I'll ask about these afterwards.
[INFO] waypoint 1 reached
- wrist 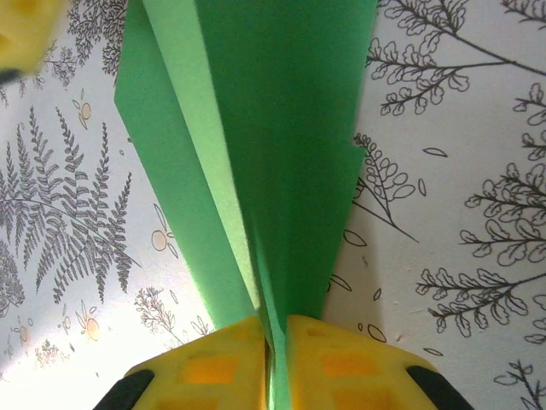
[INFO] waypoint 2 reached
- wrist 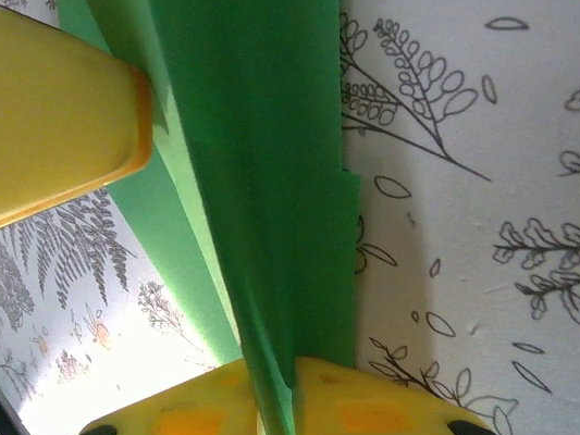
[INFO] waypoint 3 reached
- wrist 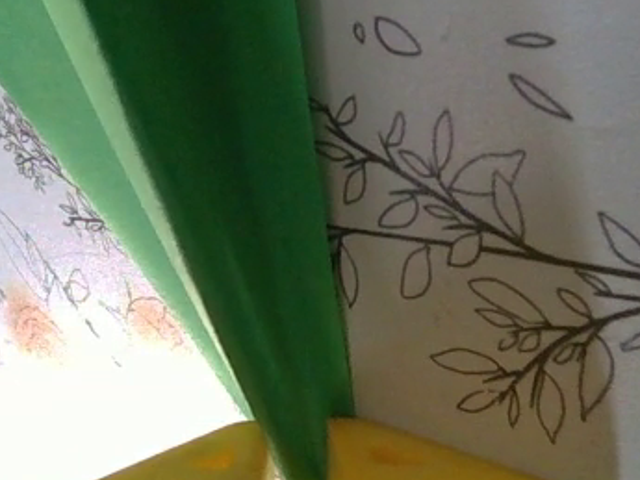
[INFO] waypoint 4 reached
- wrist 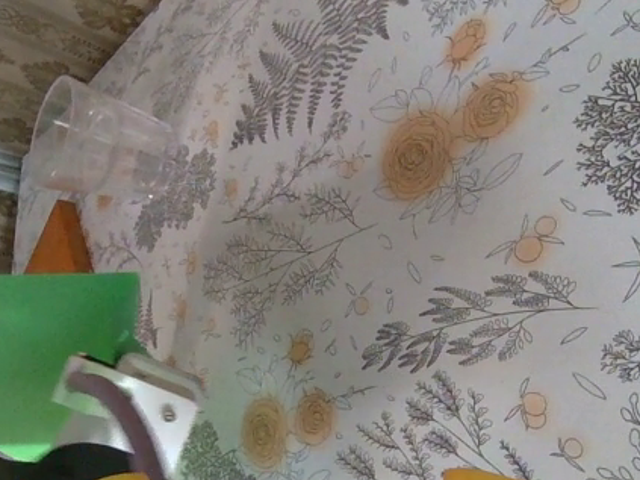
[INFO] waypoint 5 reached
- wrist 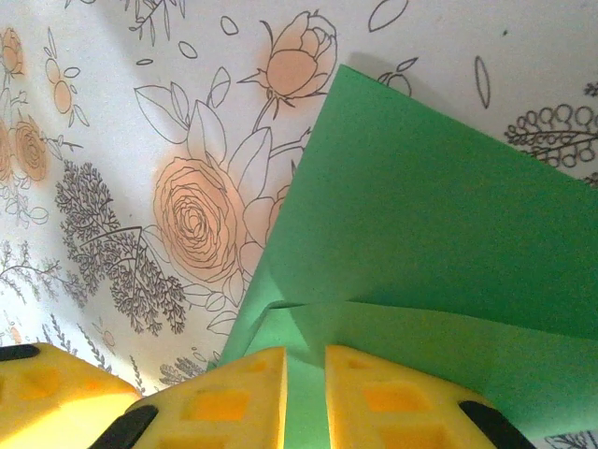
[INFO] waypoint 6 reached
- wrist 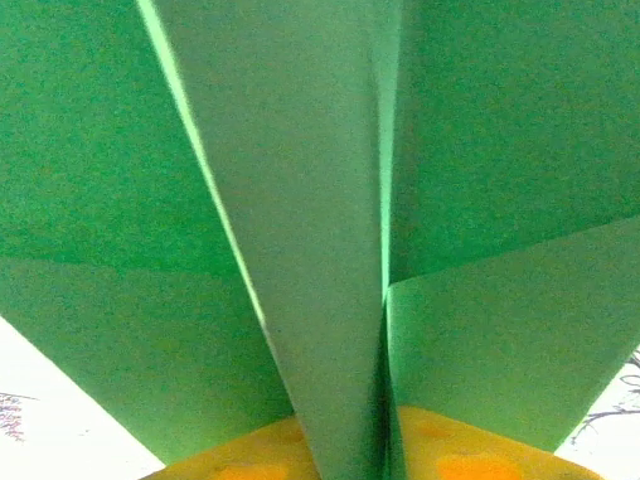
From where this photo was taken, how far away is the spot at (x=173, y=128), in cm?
9.2

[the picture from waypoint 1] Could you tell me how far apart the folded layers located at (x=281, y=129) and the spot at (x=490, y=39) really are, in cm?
4.9

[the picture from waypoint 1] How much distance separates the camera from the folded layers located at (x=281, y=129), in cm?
8.7

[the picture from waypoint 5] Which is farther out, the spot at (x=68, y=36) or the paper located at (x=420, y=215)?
spot at (x=68, y=36)

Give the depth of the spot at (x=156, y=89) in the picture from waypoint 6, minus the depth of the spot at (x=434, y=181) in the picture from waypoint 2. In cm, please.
2.6

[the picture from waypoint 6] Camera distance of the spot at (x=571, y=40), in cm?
7.6

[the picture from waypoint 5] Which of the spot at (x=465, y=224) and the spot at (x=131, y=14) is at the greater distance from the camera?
spot at (x=131, y=14)

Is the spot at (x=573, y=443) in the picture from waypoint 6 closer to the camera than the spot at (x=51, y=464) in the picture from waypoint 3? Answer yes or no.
yes

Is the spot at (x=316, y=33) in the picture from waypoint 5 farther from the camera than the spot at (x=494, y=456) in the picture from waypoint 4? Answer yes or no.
no

